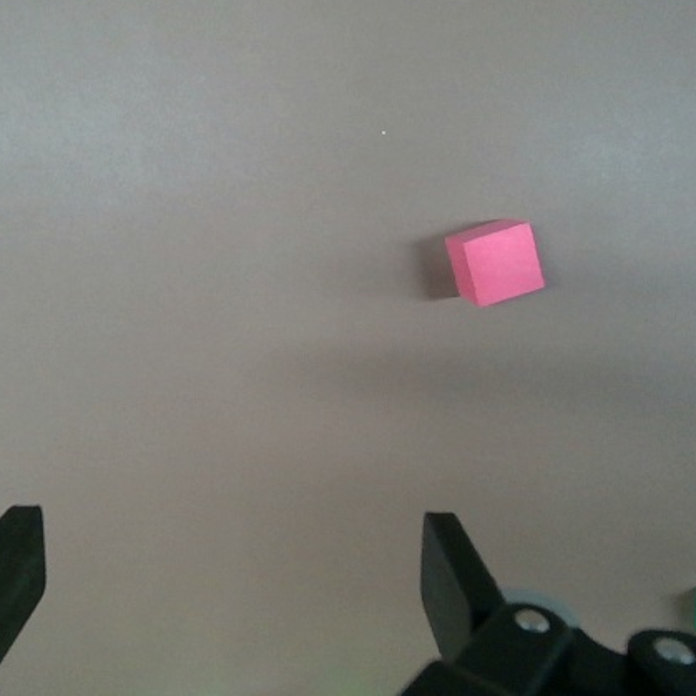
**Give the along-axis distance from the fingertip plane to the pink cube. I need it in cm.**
Approx. 39.5 cm.

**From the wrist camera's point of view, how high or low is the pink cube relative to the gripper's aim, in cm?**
7.0 cm up.

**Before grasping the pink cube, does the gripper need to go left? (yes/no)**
No.

